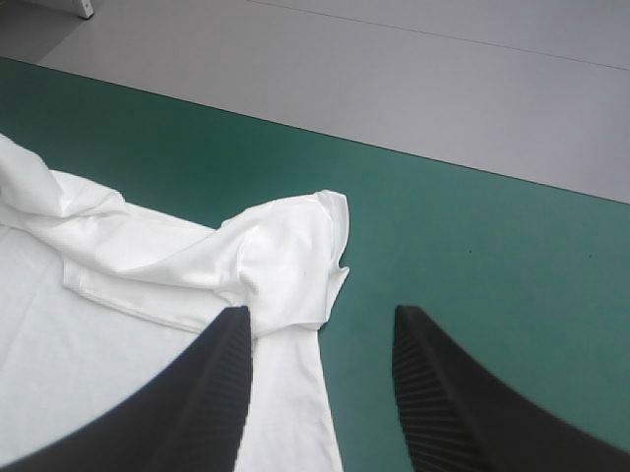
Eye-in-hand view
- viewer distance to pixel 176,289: 52.0 centimeters
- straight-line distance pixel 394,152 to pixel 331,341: 30.4 centimeters
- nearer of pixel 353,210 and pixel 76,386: Pixel 76,386
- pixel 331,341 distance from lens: 51.6 centimeters
